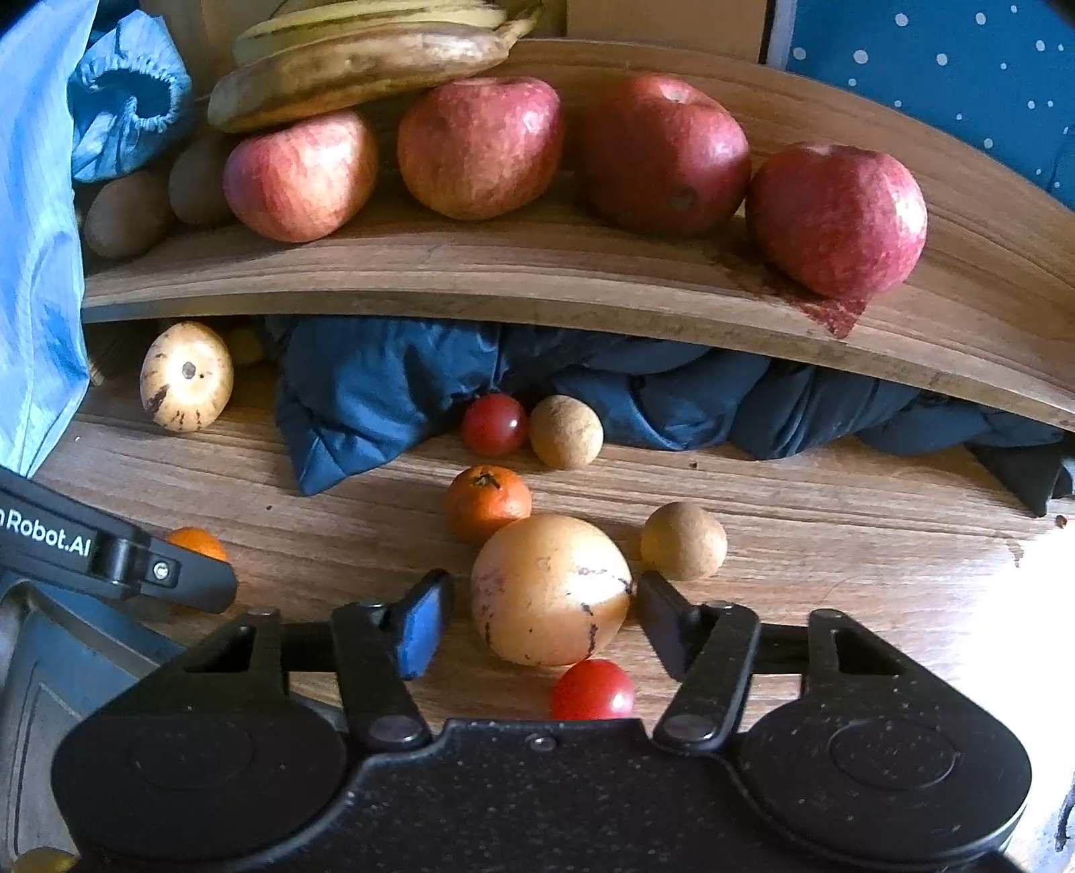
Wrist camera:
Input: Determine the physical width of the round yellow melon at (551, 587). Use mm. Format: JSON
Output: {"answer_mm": 46}
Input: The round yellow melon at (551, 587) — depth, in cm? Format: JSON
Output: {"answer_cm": 13.1}
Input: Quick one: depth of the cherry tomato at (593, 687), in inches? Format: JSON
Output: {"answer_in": 5.1}
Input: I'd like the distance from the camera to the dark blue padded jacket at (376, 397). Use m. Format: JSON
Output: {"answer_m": 0.182}
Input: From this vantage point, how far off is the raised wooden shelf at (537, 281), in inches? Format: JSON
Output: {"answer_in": 6.3}
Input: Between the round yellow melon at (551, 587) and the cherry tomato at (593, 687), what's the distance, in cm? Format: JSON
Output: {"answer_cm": 3.2}
